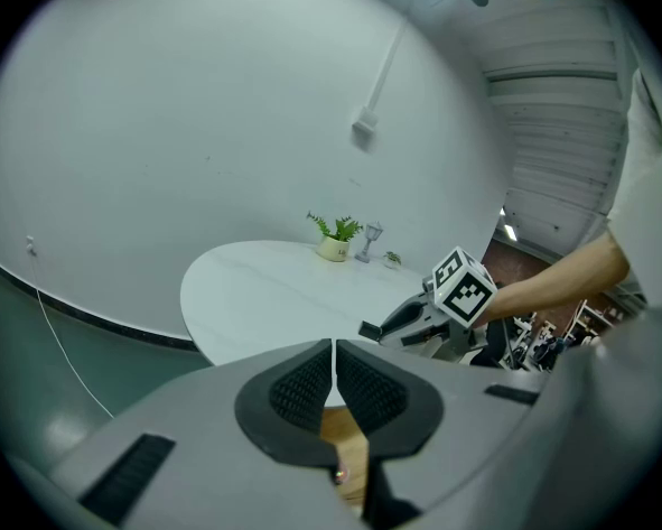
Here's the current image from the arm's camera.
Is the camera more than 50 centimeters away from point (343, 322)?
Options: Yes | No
No
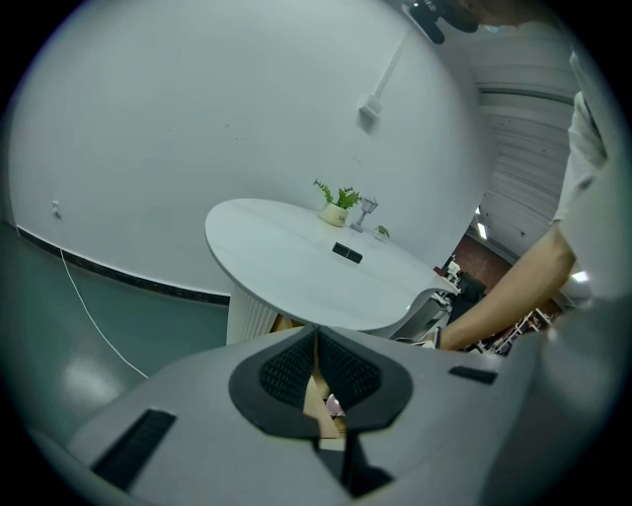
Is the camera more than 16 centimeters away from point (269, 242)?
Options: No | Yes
Yes
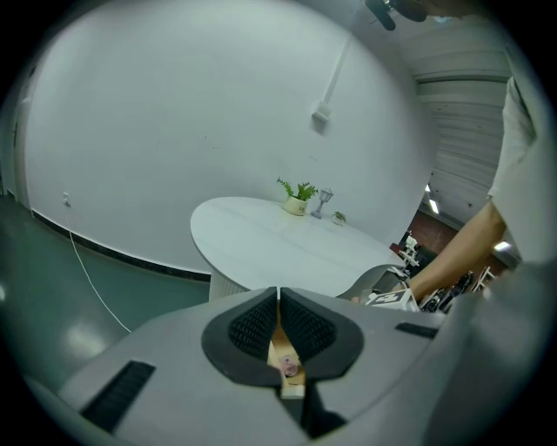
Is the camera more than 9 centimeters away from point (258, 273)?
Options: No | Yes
Yes
